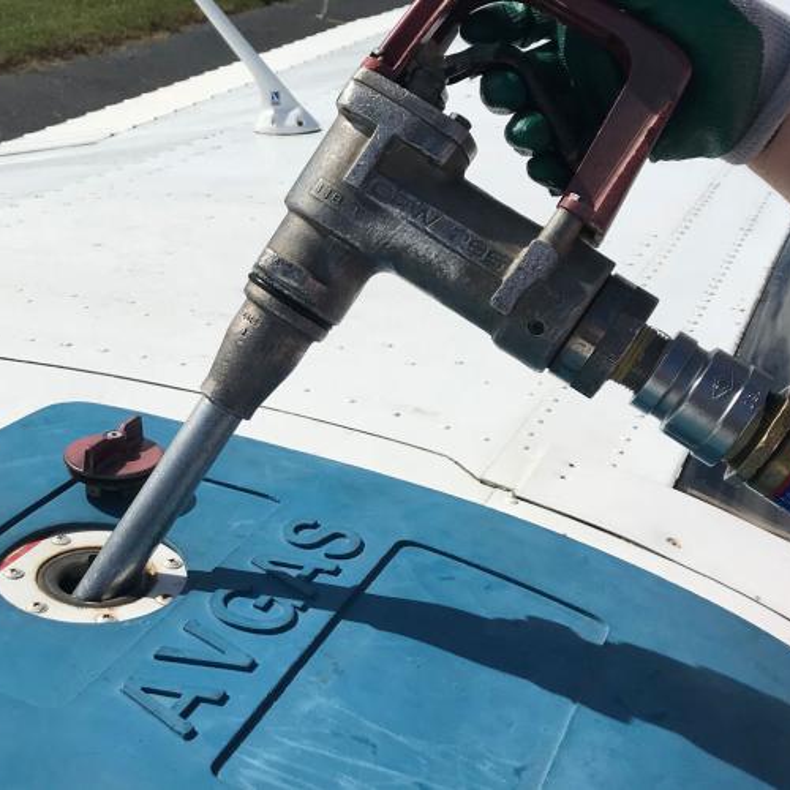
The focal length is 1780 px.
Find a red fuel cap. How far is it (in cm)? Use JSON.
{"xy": [112, 457], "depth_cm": 113.6}
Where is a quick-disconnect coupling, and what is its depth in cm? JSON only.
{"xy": [705, 398], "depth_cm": 94.6}
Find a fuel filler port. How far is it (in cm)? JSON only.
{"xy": [63, 569], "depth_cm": 108.8}
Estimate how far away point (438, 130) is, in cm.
90.8
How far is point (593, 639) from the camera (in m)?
1.04
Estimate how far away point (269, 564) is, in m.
1.09
